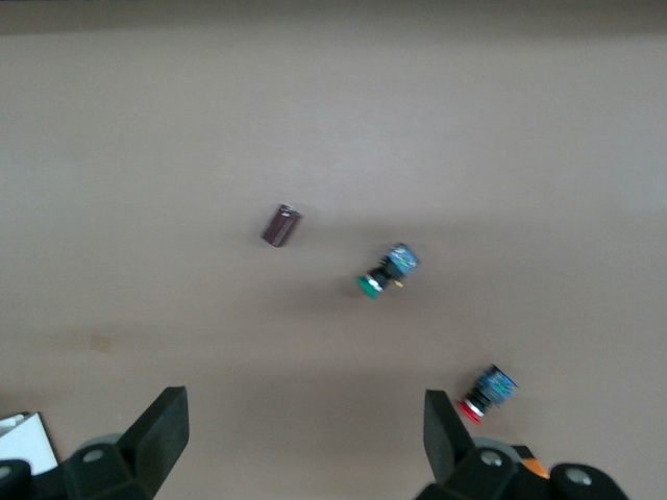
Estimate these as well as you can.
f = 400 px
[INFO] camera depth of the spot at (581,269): 539 mm
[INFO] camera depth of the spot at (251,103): 517 mm
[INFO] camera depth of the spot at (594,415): 572 mm
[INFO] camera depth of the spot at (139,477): 116 mm
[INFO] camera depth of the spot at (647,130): 509 mm
